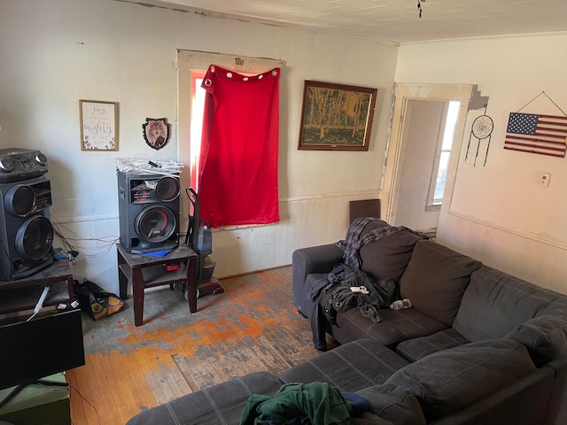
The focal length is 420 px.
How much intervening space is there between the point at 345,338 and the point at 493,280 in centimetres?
101

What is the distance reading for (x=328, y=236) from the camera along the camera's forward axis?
481 centimetres

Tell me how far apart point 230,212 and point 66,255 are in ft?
4.84

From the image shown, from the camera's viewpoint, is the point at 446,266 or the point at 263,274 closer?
the point at 446,266

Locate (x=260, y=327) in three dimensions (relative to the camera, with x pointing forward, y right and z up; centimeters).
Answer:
(338, -18, -92)

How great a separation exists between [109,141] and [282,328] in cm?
201

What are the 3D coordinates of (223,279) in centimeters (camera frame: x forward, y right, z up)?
(416, -59, -66)

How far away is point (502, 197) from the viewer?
12.3 feet

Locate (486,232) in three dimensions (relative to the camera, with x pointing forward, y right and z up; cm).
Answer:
(390, 188, -18)

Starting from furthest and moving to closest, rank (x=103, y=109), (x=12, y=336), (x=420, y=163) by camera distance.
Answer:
(x=420, y=163), (x=103, y=109), (x=12, y=336)

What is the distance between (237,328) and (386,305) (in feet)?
3.89

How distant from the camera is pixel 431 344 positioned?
8.18 ft

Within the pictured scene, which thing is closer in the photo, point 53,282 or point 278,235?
point 53,282

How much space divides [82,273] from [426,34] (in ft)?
12.1

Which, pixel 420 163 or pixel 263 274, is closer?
pixel 263 274

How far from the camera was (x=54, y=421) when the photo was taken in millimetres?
1993

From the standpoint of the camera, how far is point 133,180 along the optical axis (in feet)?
10.3

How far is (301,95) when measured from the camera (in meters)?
4.16

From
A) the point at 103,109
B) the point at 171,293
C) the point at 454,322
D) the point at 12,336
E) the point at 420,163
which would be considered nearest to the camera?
the point at 12,336

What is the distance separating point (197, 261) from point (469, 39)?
3166 mm

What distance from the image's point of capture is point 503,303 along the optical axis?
2479 mm

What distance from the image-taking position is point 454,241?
420cm

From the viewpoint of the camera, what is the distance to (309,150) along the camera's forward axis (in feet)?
14.4
